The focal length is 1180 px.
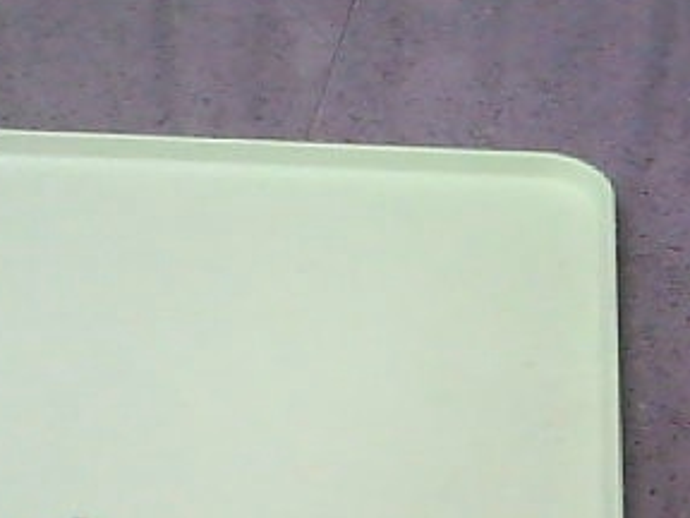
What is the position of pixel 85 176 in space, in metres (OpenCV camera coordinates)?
(-0.118, -0.038, 0.557)

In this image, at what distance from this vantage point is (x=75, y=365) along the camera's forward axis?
17.47 inches

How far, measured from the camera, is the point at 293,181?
0.542 metres

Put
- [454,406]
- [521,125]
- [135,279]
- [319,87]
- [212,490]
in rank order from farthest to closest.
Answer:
[319,87] > [521,125] > [135,279] > [454,406] > [212,490]

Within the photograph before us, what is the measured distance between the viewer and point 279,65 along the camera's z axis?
656 mm

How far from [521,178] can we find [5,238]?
0.739 ft

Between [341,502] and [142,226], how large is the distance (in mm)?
180

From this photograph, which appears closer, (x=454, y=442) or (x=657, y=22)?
(x=454, y=442)

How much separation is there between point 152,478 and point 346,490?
65mm

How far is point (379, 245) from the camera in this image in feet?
1.628

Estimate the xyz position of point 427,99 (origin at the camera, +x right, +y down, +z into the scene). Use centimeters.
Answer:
(4.3, -8.3, 61.3)

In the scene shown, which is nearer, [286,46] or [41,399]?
[41,399]

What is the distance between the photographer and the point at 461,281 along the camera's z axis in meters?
0.474

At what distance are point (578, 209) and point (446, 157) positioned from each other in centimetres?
6.7

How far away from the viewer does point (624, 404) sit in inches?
16.36

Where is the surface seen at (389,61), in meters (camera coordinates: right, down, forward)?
(0.025, -0.109, 0.653)

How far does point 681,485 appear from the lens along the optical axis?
0.382 metres

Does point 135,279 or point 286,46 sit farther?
point 286,46

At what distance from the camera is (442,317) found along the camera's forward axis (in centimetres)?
45.7

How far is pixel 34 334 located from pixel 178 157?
0.435ft

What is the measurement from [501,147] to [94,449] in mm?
254

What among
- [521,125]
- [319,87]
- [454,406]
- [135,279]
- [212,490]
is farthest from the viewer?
[319,87]

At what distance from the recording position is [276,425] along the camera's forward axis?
1.360 feet
